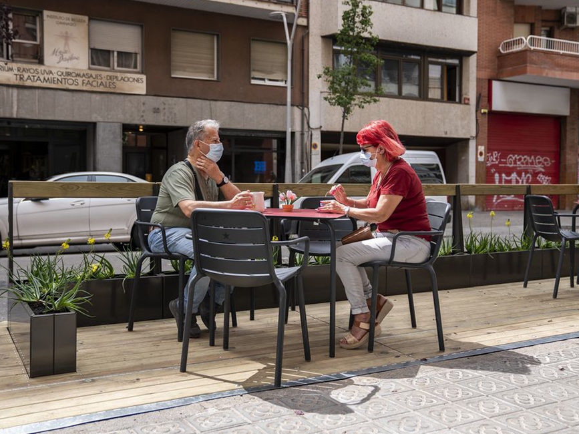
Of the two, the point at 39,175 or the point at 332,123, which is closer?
the point at 39,175

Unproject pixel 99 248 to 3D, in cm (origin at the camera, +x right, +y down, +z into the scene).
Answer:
(-355, 58, 1294)

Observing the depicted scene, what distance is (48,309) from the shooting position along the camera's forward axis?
173 inches

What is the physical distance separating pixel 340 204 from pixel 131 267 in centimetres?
208

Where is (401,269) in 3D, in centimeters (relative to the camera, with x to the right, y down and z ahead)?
(116, 55, 716)

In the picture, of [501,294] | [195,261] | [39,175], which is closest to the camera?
[195,261]

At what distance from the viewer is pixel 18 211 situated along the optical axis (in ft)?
21.7

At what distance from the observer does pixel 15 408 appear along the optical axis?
3672mm

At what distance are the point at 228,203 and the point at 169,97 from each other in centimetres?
1639

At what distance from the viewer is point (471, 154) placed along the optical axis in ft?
88.3

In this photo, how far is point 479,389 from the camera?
3980 mm

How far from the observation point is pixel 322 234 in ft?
20.2

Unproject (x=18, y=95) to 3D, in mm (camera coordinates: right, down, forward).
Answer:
(-7198, -3218, 18357)

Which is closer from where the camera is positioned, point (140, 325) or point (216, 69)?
point (140, 325)

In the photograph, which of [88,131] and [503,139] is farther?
[503,139]

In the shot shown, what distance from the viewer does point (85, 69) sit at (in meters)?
19.3

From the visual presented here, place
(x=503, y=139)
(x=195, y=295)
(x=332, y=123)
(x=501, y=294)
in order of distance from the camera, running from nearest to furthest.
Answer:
(x=195, y=295)
(x=501, y=294)
(x=332, y=123)
(x=503, y=139)

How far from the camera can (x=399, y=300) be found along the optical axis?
22.5ft

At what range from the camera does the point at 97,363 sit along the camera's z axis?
455 cm

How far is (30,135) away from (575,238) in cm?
1577

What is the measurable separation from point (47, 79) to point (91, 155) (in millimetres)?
2412

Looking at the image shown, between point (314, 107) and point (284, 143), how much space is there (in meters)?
1.61

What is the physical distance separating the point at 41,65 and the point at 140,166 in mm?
4331
